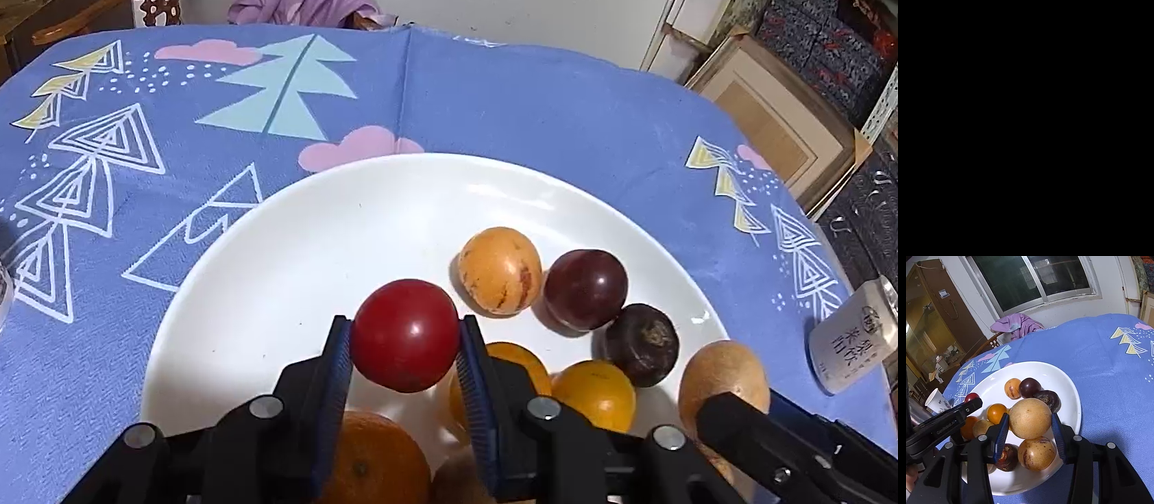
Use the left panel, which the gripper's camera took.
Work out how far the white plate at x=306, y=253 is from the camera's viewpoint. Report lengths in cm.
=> Approximately 17.9 centimetres
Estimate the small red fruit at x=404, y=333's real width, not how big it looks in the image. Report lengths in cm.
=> Approximately 2.9 centimetres
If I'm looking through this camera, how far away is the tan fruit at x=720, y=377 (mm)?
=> Approximately 103 millimetres
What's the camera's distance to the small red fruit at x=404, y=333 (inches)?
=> Approximately 4.1 inches
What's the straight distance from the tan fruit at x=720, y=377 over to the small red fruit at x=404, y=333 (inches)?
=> Approximately 4.2 inches
